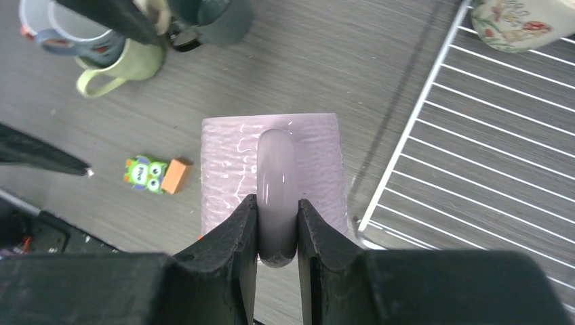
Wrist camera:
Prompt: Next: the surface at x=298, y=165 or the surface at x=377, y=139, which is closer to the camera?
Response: The surface at x=298, y=165

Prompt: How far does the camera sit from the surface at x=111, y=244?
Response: 49.8 centimeters

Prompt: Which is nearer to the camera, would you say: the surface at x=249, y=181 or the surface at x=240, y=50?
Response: The surface at x=249, y=181

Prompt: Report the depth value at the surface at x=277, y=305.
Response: 46.0 centimeters

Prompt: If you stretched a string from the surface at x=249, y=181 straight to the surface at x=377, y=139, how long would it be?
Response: 29.9 centimeters

